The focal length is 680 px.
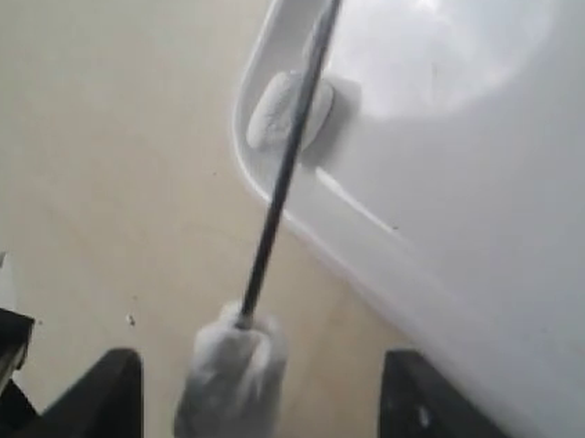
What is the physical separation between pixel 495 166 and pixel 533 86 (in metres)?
0.021

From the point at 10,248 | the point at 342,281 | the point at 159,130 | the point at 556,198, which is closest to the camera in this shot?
the point at 556,198

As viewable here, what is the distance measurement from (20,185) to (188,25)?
0.133 metres

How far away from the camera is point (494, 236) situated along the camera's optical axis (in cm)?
17.7

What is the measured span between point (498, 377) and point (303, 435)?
73 mm

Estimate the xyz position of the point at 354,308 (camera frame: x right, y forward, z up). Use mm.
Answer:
(19, 206, -27)

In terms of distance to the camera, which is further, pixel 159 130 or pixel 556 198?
pixel 159 130

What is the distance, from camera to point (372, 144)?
198mm

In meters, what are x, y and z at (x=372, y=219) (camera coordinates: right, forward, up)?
(0.023, 0.199, 0.000)

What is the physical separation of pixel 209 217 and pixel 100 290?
0.243 feet

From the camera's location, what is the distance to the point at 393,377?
11.1 centimetres

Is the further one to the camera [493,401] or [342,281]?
[342,281]

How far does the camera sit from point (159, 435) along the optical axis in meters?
0.266

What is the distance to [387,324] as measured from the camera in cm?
19.9

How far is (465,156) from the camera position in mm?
180

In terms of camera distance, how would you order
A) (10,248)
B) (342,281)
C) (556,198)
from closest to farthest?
(556,198) < (342,281) < (10,248)

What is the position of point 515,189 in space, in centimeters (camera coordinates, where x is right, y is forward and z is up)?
(5.5, 17.2, 0.7)

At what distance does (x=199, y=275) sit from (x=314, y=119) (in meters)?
0.077

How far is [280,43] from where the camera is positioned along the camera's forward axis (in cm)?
20.9

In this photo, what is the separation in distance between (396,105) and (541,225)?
0.051 meters

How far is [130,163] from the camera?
0.270 m

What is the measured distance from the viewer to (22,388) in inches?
13.06
